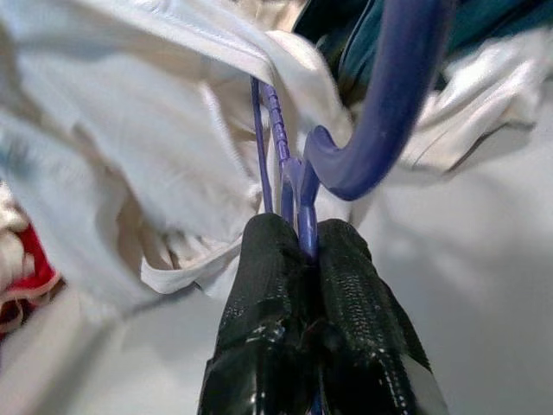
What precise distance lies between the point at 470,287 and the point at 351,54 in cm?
15.6

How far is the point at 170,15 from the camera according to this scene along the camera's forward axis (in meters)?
0.166

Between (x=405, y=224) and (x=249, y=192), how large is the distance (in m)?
0.097

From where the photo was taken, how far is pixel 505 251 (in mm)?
158

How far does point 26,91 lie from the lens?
0.595 ft

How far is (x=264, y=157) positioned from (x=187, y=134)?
0.048 meters

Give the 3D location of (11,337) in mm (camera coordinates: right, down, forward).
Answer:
(-324, 162, 415)

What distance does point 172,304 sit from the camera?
280mm

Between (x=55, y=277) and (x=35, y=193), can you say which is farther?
(x=55, y=277)

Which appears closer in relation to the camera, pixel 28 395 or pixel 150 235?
pixel 150 235

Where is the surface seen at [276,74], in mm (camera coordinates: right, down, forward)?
(-1, -67, 181)

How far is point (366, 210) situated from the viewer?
0.737 feet

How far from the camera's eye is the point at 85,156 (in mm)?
198

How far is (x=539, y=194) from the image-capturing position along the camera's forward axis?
0.165 meters

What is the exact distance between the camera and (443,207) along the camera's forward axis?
192 millimetres

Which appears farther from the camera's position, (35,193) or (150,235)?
(150,235)

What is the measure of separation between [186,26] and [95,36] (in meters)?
0.047
